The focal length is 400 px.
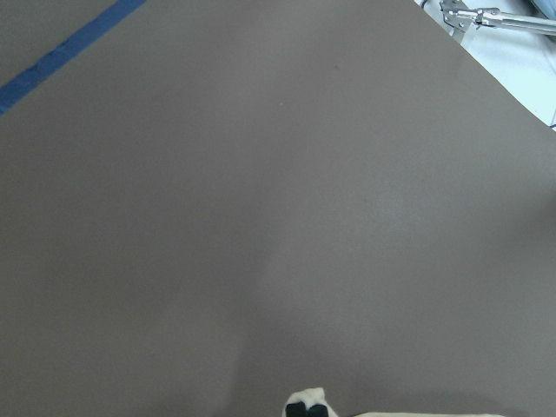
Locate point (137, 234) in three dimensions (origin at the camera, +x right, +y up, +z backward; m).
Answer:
(-0.072, -0.012, -0.206)

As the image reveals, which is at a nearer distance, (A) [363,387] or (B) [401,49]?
(A) [363,387]

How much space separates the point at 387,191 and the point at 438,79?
0.119m

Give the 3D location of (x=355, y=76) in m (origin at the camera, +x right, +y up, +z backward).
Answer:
(0.056, 0.098, -0.293)

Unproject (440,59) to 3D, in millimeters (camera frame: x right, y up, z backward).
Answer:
(134, 126, -334)

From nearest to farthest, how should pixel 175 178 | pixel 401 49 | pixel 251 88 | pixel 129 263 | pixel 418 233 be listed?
pixel 129 263 < pixel 175 178 < pixel 251 88 < pixel 418 233 < pixel 401 49

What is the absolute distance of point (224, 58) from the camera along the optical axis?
0.254 meters

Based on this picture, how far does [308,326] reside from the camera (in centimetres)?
22.9

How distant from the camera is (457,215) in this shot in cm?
29.6

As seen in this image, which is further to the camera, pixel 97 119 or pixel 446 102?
pixel 446 102

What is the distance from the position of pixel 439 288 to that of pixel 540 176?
160 mm

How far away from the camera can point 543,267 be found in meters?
0.316

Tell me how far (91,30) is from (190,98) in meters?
0.065

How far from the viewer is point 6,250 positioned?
18.2cm

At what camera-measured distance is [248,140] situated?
245 millimetres

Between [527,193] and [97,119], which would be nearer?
[97,119]

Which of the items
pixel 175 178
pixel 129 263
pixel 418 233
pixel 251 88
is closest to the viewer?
pixel 129 263

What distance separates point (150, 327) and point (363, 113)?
0.197 metres

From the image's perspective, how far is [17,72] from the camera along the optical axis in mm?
205

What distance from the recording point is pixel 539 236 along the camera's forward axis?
0.324m

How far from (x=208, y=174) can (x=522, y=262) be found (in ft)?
0.811

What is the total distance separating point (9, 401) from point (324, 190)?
0.629ft

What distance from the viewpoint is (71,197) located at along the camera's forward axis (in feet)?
0.654
